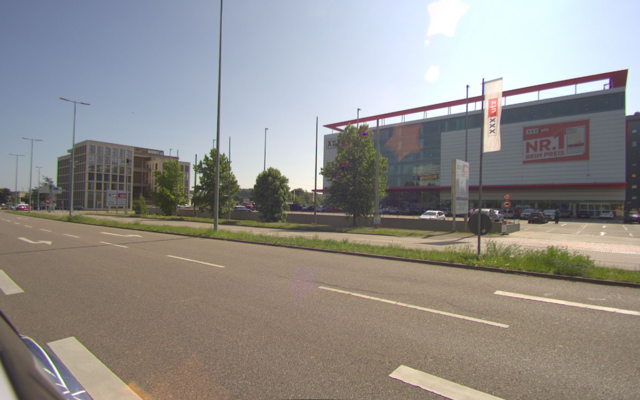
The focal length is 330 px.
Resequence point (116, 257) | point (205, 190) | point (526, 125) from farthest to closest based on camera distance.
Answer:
point (526, 125)
point (205, 190)
point (116, 257)

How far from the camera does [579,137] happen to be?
67.4 metres

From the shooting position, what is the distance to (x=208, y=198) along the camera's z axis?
162 feet

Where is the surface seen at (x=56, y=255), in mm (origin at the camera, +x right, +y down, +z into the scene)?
(-7990, 1687, 10268)

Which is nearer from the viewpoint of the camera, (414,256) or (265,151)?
(414,256)

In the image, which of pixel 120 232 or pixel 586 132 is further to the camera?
pixel 586 132

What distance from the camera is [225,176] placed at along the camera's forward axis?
49.9 m

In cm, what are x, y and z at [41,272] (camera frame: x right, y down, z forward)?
(-622, 162, 757)

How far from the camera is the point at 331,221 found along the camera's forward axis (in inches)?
1662

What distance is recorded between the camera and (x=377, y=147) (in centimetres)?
3000

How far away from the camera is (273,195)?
4075 centimetres

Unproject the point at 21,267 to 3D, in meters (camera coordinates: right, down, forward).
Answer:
(-7.17, 1.64, 8.14)

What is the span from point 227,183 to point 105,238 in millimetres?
35358

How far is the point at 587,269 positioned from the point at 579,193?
77.4 meters

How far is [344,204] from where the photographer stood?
105 feet

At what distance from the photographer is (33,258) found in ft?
31.9

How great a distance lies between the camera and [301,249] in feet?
36.0

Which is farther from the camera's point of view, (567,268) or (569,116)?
(569,116)

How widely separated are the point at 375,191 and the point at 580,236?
15478 millimetres

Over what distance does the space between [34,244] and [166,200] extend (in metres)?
48.0

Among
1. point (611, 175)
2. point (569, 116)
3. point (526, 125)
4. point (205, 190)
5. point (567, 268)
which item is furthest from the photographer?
point (526, 125)

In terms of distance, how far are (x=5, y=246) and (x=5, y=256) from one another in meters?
3.82

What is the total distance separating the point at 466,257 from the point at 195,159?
163ft
